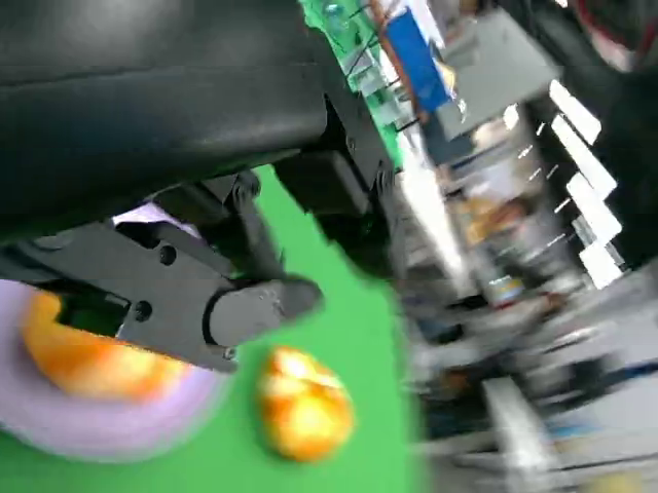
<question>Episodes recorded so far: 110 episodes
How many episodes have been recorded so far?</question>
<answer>So far, 110 episodes have been recorded.</answer>
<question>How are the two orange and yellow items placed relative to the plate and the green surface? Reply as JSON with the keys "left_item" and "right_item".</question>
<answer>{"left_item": "on the plate", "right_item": "on the green surface, next to the plate"}</answer>
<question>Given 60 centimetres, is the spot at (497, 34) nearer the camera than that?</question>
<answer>No</answer>
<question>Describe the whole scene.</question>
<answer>A dark robot gripper reaches over a bright green surface, seen at a tilt. Below it are a pale pinkish-purple plate and a couple of orange and yellow items that look like food. The background is a blurry, cluttered room with bright lights or windows.</answer>
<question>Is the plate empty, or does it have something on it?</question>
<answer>It has something on it.</answer>
